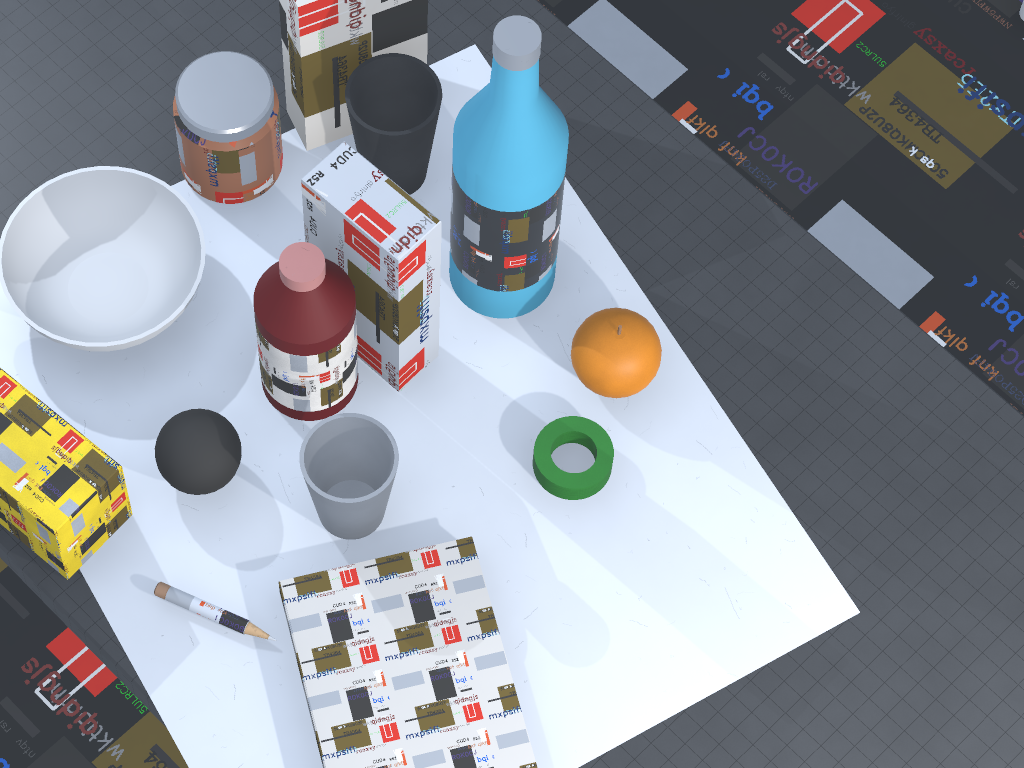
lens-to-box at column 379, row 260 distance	1.76 m
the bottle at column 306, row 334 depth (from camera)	1.79 m
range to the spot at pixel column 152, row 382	1.91 m
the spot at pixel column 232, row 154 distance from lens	1.91 m
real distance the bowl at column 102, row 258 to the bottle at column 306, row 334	0.23 m
